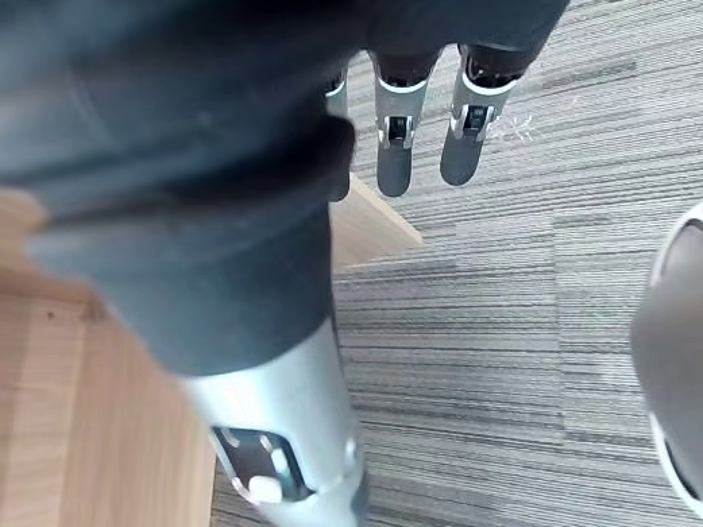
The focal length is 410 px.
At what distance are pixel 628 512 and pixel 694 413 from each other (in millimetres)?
464

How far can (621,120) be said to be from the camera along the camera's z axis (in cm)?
54.3

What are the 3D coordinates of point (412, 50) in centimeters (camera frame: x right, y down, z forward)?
(1.0, -3.7, 7.3)

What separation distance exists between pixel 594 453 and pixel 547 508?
9.0cm

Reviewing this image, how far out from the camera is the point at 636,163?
52.3 centimetres

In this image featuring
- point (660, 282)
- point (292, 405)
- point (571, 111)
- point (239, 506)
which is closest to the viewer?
point (292, 405)

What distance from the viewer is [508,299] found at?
1.828 feet

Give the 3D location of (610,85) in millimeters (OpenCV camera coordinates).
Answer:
(344, -236, 560)

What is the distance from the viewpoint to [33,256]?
0.045 m

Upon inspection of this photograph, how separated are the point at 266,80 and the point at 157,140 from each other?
12 millimetres

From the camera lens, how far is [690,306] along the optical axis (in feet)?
0.395

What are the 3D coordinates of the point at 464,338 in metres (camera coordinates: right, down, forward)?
(0.159, 0.107, 0.573)

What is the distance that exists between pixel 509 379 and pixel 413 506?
8.82 inches

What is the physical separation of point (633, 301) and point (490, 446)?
25.3 centimetres

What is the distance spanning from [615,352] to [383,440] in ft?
1.081

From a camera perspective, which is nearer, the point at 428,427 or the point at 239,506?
the point at 428,427

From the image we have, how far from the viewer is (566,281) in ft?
1.738

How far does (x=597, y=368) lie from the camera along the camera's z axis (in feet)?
1.619

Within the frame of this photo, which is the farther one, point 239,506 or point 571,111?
point 239,506

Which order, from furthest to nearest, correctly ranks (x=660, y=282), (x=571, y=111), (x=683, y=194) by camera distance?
(x=571, y=111) > (x=683, y=194) > (x=660, y=282)

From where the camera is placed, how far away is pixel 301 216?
1.79 inches

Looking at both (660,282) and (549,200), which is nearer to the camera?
(660,282)

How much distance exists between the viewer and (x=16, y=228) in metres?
0.402
